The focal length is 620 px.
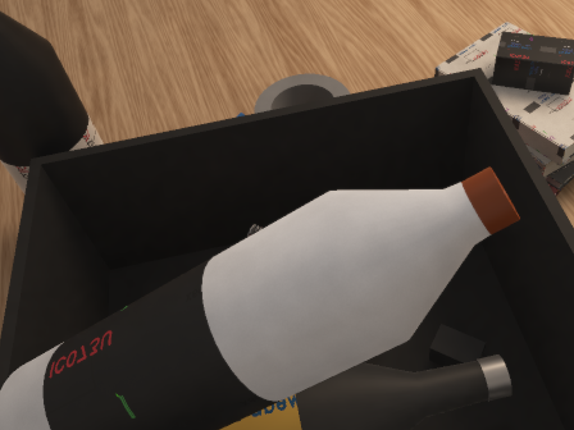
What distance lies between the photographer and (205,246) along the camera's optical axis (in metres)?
0.660

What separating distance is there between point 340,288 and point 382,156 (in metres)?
0.323

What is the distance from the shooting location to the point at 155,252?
655 millimetres

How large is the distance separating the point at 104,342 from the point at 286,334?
0.112 metres

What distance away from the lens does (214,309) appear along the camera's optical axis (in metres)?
0.317

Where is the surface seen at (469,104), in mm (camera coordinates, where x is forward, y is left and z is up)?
(555, -167, 101)

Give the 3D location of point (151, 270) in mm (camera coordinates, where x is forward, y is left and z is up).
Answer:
(658, 140, -58)

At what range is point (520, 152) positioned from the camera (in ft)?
1.541

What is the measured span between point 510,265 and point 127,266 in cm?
38.6

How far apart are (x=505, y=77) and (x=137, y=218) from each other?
1.333ft

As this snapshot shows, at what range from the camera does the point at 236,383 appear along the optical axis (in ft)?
1.044

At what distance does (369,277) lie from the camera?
0.289 meters

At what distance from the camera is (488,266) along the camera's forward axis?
603 millimetres

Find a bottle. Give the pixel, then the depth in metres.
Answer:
(9,81), 0.494 metres

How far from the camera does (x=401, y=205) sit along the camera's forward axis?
0.991 feet
